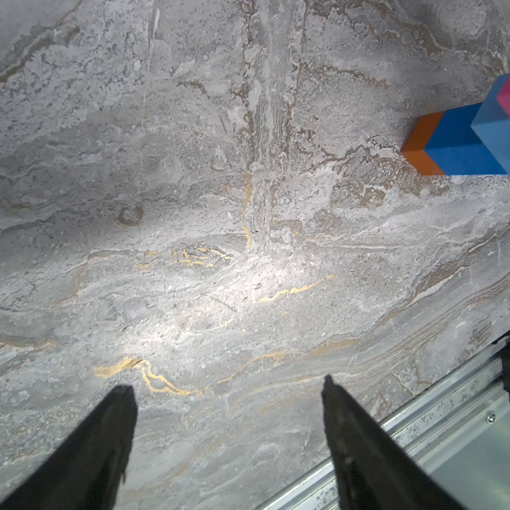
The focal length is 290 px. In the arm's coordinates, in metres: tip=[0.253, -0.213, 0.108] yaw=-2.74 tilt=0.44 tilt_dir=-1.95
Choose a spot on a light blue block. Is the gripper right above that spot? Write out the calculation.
Light blue block: at (491, 133)
Where the gripper would land: (183, 299)
Gap right in the image: about 0.159 m
Gap up in the image: about 0.093 m
Image right, in the arm's axes = (cos(yaw), sin(yaw)) = (cos(-2.74), sin(-2.74)) = (-0.920, -0.391)
Image up, in the arm's axes = (-sin(yaw), cos(yaw)) = (0.391, -0.920)
Move = gap right * image right + gap up * image up = 0.159 * (-0.920, -0.391) + 0.093 * (0.391, -0.920) = (-0.110, -0.148) m
Target = tip + move = (0.253, -0.213) + (-0.110, -0.148) = (0.143, -0.361) m
Distance to move = sqrt((-0.110)^2 + (-0.148)^2) = 0.184 m
Lined up (within 0.02 m)? 0.184 >= 0.02, so no
